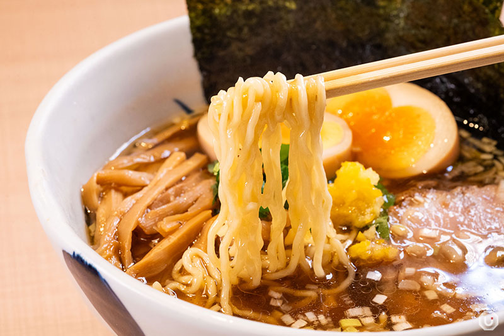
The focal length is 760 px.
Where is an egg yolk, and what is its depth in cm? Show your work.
Pixel: (384, 128)
Edge pixels: (329, 99), (427, 150)
Size in pixels = √((427 − 329)² + (150 − 99)²) = 110 px
True size ≈ 3.9 cm
Depth = focal length × true size ÷ size in pixels = 760 × 3.9 ÷ 110 = 26.9 cm
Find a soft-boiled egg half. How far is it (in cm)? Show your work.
Pixel: (328, 136)
Edge pixels: (198, 136), (351, 144)
Size in pixels = √((351 − 198)² + (144 − 136)²) = 153 px
True size ≈ 5.2 cm
Depth = focal length × true size ÷ size in pixels = 760 × 5.2 ÷ 153 = 25.8 cm
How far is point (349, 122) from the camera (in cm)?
27.1
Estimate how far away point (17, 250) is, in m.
0.254
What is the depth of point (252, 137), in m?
0.201
